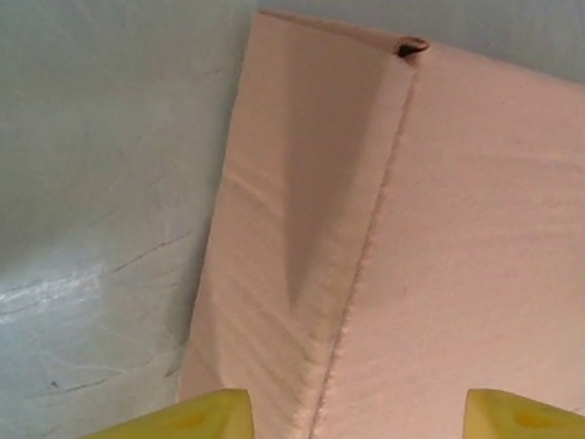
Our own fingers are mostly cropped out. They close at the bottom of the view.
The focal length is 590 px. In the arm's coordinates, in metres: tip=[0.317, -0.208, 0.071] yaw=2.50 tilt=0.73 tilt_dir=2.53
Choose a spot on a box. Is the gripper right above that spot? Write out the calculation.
Box: at (483, 287)
Going straight down, the gripper lands at: (301, 374)
Error right in the picture ≈ 0.044 m
Error up in the picture ≈ 0.002 m
Picture right, in the arm's axes = (cos(yaw), sin(yaw)) = (cos(2.50), sin(2.50)) = (-0.801, 0.598)
Picture up, in the arm's axes = (-sin(yaw), cos(yaw)) = (-0.598, -0.801)
Move = error right × picture right + error up × picture up = 0.044 × (-0.801, 0.598) + 0.002 × (-0.598, -0.801) = (-0.036, 0.025) m
New position = tip + move = (0.317, -0.208) + (-0.036, 0.025) = (0.281, -0.183) m
Length of the move = √((-0.036)² + 0.025²) = 0.044 m
Lined up (within 0.02 m)? 0.044 ≥ 0.02, so no
